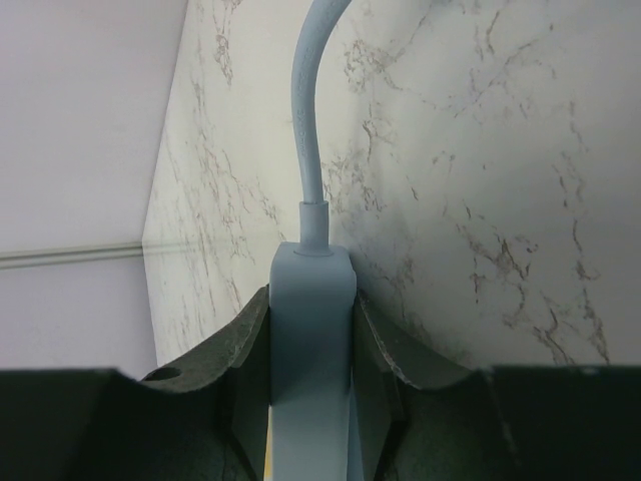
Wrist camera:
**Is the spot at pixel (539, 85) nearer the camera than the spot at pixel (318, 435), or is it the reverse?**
The spot at pixel (539, 85).

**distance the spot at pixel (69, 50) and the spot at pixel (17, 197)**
~13.5in.

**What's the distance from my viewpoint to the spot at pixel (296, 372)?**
~4.9in.

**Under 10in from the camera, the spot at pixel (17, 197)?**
No.

